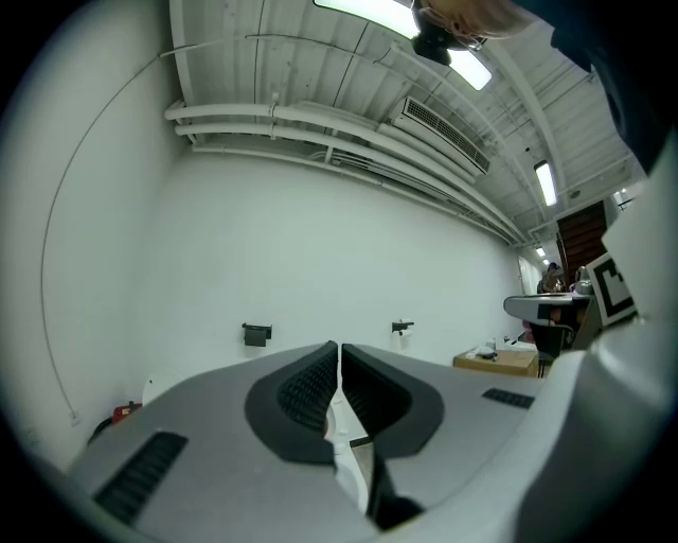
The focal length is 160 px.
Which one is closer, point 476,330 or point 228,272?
point 228,272

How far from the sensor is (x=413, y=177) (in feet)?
4.992

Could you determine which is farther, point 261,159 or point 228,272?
point 261,159

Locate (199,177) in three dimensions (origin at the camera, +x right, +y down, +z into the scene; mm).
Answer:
(-1211, -804, 1020)

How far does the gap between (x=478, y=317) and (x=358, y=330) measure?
1846 mm

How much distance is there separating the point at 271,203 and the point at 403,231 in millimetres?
1275

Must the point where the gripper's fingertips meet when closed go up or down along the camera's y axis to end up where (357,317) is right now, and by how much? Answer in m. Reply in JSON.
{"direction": "down", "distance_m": 0.323}

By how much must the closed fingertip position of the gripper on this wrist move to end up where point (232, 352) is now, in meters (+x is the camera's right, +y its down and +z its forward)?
(-0.696, 0.497, 0.752)

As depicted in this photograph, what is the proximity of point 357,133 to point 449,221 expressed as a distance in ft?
5.708

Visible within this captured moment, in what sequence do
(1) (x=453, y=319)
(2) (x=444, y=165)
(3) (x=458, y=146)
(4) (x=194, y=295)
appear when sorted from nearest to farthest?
(4) (x=194, y=295) < (3) (x=458, y=146) < (2) (x=444, y=165) < (1) (x=453, y=319)

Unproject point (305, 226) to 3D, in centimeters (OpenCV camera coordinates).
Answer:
(-25.3, -33.8, 122.6)

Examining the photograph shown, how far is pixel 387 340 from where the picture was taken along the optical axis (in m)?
1.223

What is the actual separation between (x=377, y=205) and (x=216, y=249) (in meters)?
1.475

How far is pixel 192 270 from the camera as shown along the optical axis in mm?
885

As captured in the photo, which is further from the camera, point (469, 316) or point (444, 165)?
point (469, 316)

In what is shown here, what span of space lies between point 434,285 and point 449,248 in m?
0.635

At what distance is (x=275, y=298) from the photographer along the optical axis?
103.8 centimetres

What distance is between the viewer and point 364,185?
60.54 inches

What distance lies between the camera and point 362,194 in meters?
1.495

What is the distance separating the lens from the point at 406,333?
1.171 meters

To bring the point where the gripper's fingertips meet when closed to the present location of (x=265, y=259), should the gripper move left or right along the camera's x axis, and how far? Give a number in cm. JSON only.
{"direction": "left", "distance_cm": 52.1}

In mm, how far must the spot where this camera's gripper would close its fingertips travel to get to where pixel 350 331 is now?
1121

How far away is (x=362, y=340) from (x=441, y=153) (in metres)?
1.911

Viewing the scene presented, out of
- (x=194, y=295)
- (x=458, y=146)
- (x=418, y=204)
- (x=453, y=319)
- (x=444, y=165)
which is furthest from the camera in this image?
(x=418, y=204)

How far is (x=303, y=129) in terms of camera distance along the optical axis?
3.337ft

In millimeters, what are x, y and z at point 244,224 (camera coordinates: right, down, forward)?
(-702, -336, 1075)

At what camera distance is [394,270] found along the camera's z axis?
1400 mm
